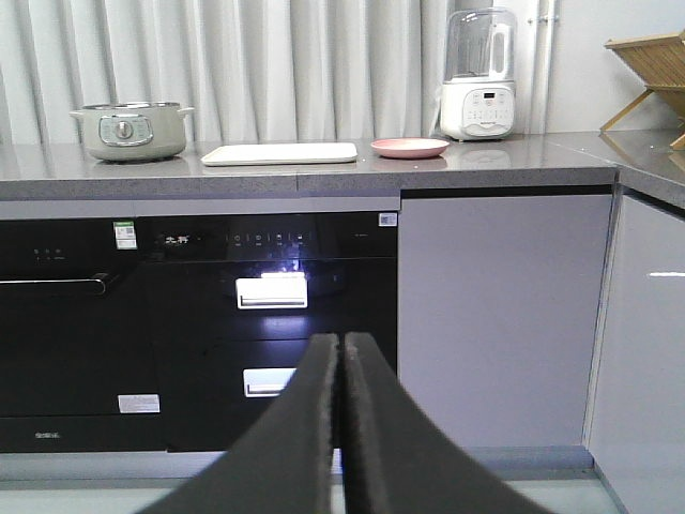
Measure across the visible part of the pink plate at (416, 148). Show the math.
True span ≈ 17.3 cm
Opposite edges: (374, 148), (445, 148)
Span in the image = 445 - 374 = 71 px
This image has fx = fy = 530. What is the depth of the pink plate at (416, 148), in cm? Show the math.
Depth = focal length · true span / span in the image = 530 · 17.3 / 71 = 129.1 cm
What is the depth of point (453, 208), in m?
1.163
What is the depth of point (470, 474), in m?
0.067
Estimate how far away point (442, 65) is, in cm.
166.7
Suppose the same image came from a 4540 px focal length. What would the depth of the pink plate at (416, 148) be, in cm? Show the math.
Depth = focal length · true span / span in the image = 4540 · 17.3 / 71 = 1106.2 cm
